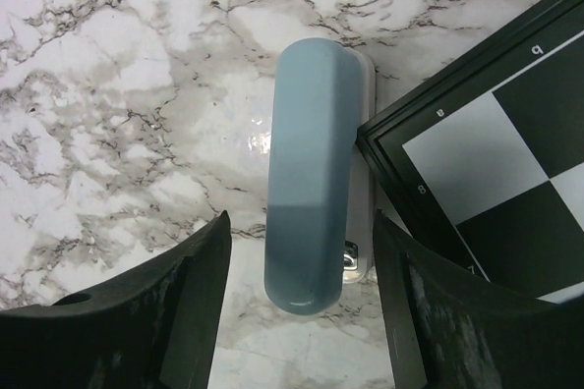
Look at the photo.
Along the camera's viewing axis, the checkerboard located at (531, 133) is 12.8 cm out.
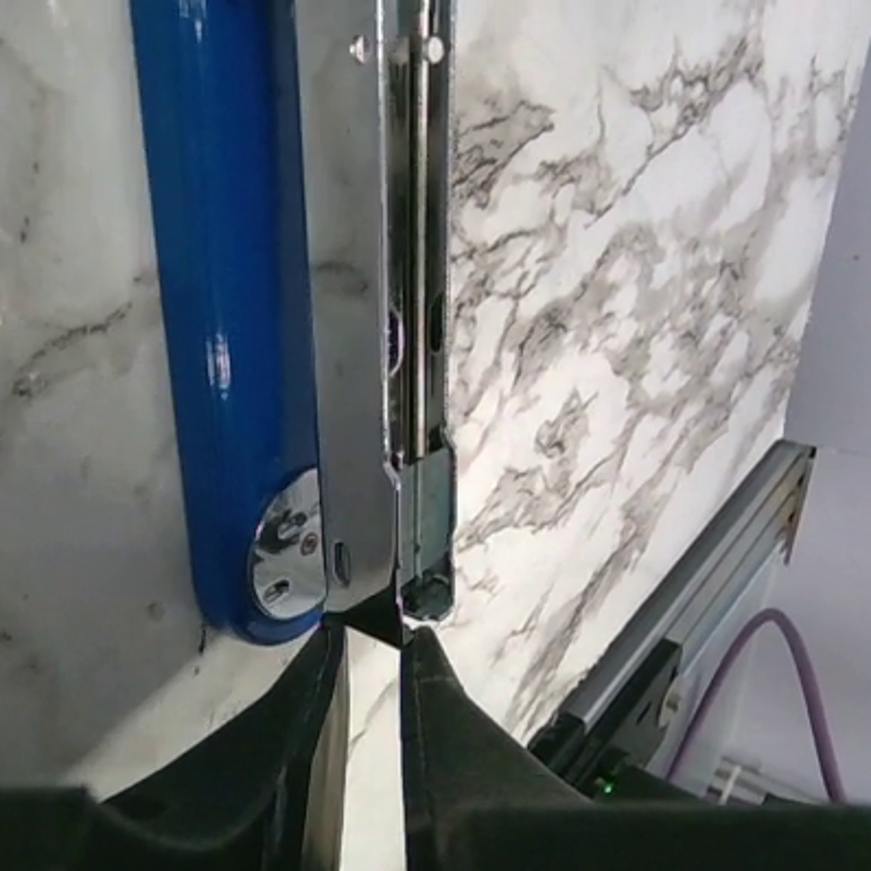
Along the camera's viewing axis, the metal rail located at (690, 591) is 44.9 cm out.
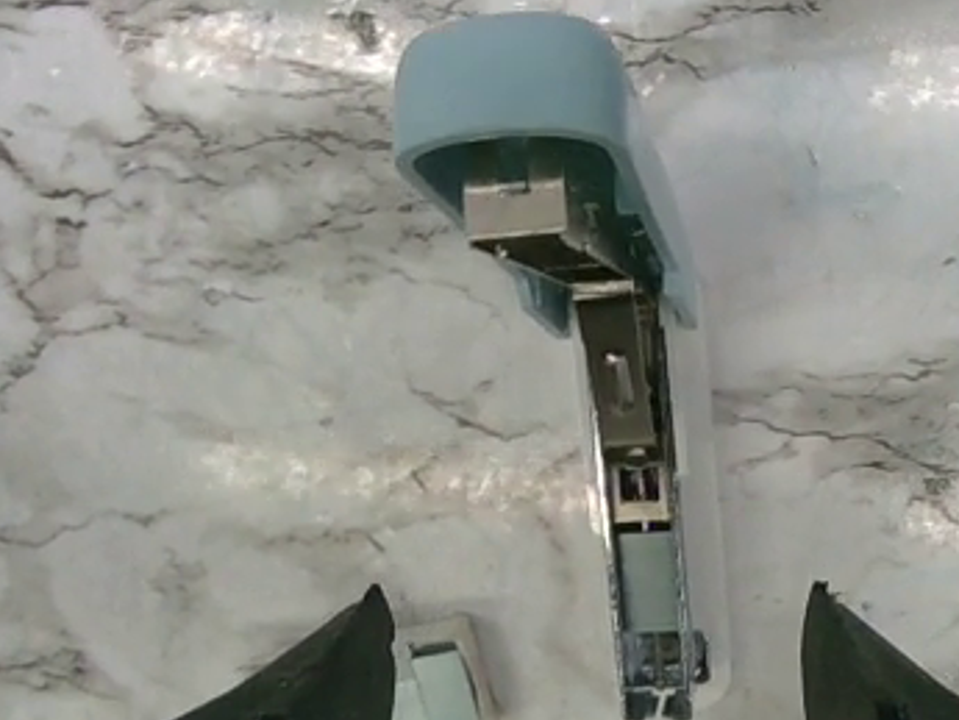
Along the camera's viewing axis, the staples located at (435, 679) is 26.0 cm out.
